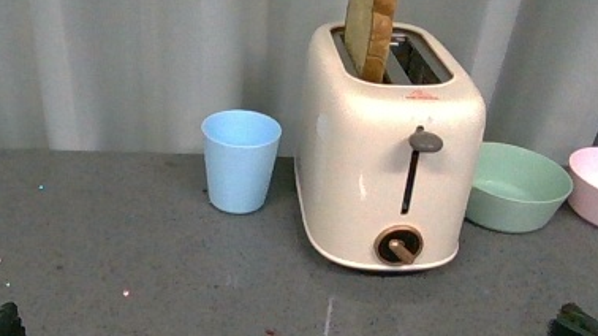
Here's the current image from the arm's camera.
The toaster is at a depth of 48.0 centimeters.
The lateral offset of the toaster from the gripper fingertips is 11.7 centimeters to the right.
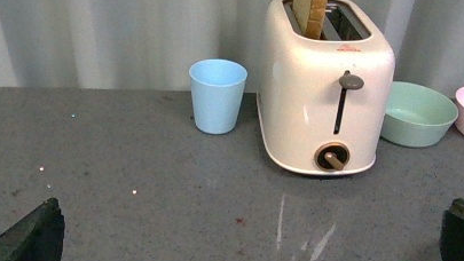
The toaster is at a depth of 48.3 centimeters.
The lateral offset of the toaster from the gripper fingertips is 11.1 centimeters to the right.
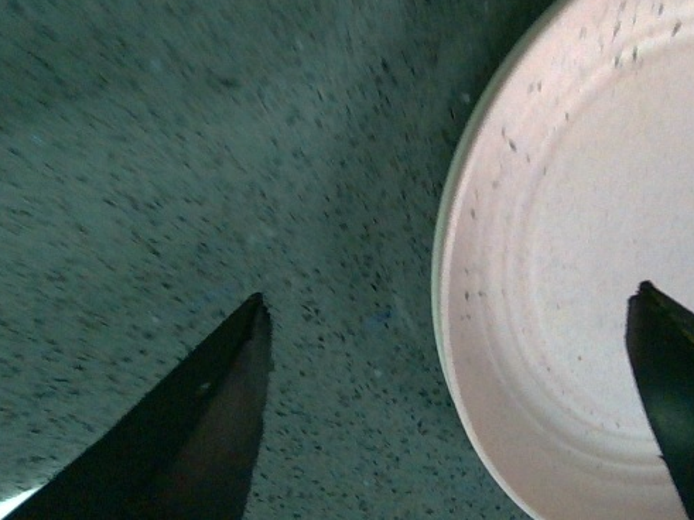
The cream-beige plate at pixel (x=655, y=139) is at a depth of 20.7 centimeters.
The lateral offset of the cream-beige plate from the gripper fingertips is 8.8 centimeters to the right.
